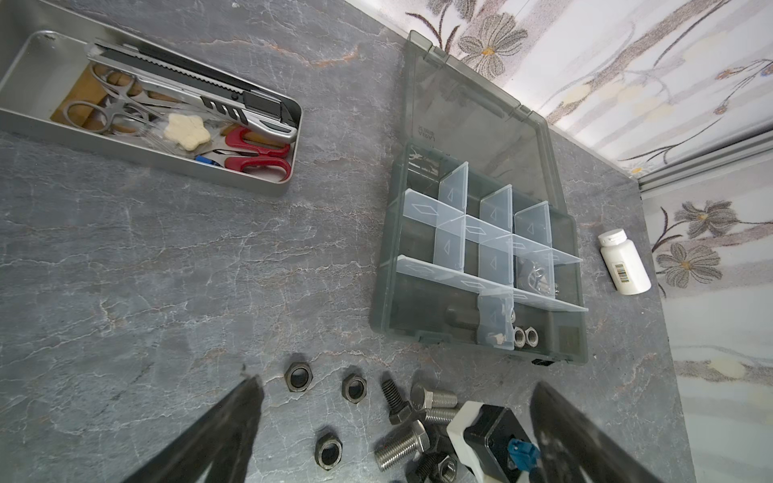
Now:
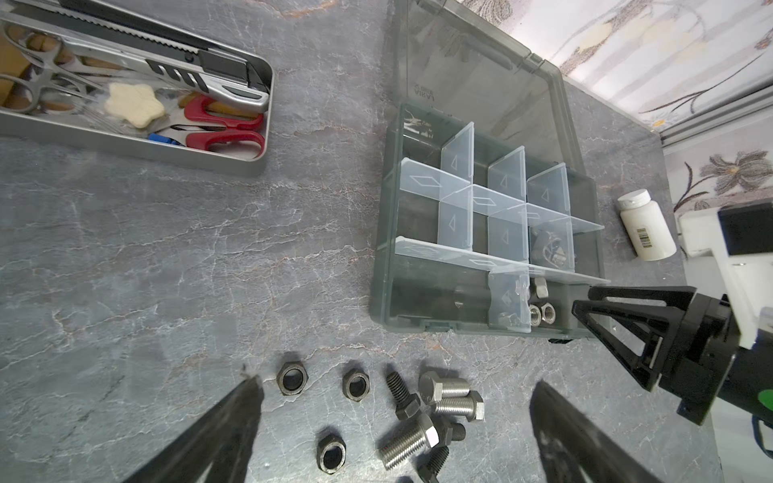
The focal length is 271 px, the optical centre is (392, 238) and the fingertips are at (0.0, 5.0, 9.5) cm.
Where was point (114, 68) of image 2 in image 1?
[173, 101]
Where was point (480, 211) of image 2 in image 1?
[472, 238]
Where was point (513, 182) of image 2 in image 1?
[502, 215]
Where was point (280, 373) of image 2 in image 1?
[288, 372]
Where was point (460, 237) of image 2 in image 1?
[453, 260]
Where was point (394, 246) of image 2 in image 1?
[395, 264]
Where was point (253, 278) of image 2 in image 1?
[270, 284]
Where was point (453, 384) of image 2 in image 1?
[443, 395]
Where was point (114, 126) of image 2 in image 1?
[169, 148]
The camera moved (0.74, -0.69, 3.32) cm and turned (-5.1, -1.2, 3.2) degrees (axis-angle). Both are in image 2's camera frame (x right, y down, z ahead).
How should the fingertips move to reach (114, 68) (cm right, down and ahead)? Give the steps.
In image 1: (173, 101)
Lens distortion: small
Corrected for the turn = (173, 101) rotated by (5.1, 1.2, -3.2) degrees = (164, 85)
Disparity in x = 164 - 114 = 50 px
Pixels from centre = 164 - 392 = -228 px
Depth = (focal length * move right - pixels from centre * move ahead) / disparity = (271 * 0.74 - (-228) * 3.32) / 50 = (200.54 - (-756.96)) / 50 = 957.5 / 50 = 19.1 cm
Right of the camera ≈ -19.7 cm
Down from the camera ≈ -11.3 cm
From the fingertips = (right, down, depth) - fingertips = (-19.7, -11.3, 19.1) - (0.0, 5.0, 9.5) = (-19.7, -16.3, 9.6) cm
Between the fingers? no
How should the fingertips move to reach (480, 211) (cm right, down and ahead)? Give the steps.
In image 1: (472, 238)
Lens distortion: small
Corrected for the turn = (472, 238) rotated by (5.1, 1.2, -3.2) degrees = (478, 209)
Disparity in x = 478 - 480 = -2 px, too small to triangulate
Depth by eye ≈ 31.8 cm
Right of the camera = (x - centre x) * depth / focal length = (480 - 392) * 31.8 / 271 = 10.3 cm
Down from the camera = (y - centre y) * depth / focal length = (211 - 238) * 31.8 / 271 = -3.2 cm
From the fingertips = (right, down, depth) - fingertips = (10.3, -3.2, 31.8) - (0.0, 5.0, 9.5) = (10.3, -8.2, 22.3) cm
Between the fingers? no
